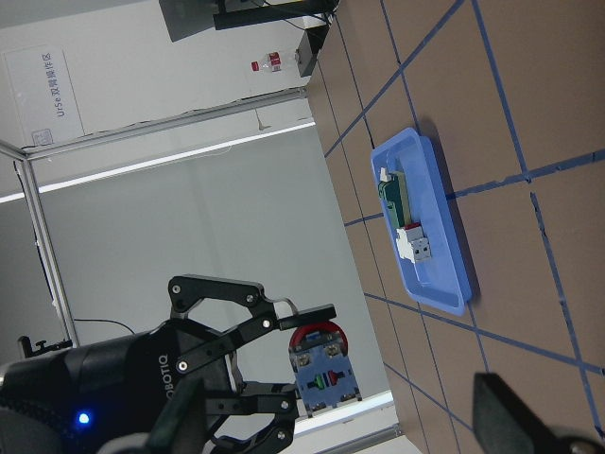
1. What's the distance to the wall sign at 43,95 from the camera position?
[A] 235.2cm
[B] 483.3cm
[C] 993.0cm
A
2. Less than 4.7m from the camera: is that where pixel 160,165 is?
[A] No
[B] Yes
B
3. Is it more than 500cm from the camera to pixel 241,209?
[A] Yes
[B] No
B
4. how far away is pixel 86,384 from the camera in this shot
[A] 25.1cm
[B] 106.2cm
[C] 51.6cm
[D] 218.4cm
A
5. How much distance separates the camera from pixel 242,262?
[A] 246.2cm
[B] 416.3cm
A
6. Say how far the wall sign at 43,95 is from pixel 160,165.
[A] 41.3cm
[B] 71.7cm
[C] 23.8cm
B
